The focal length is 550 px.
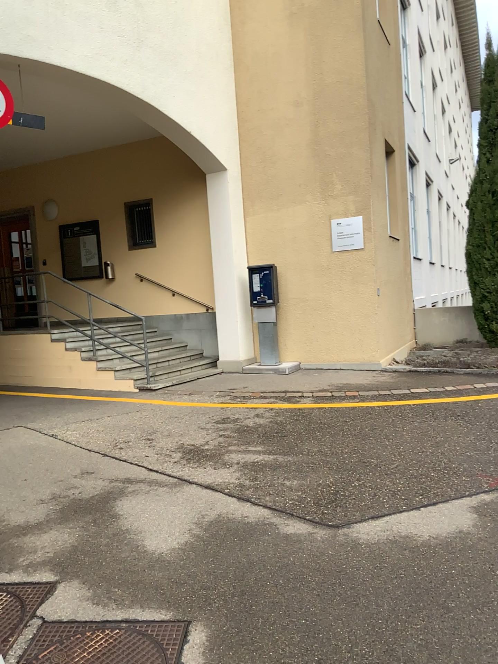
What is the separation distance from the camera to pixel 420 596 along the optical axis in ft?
8.54

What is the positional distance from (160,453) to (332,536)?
6.65 feet

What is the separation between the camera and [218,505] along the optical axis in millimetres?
3754

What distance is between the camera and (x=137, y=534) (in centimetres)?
338

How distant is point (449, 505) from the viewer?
360 cm

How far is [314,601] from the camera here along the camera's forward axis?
260cm

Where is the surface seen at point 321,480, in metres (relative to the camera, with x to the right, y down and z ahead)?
(0.55, 1.16, 4.12)

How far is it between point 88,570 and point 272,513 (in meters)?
1.20

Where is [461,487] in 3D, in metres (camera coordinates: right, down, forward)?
(1.49, 1.13, 3.84)

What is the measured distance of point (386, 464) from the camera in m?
4.33

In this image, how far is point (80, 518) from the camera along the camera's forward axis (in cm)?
364

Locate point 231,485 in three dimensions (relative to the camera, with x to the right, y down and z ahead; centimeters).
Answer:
(-13, 119, 410)

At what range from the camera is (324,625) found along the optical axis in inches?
95.7

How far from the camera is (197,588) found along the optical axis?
2.75 m
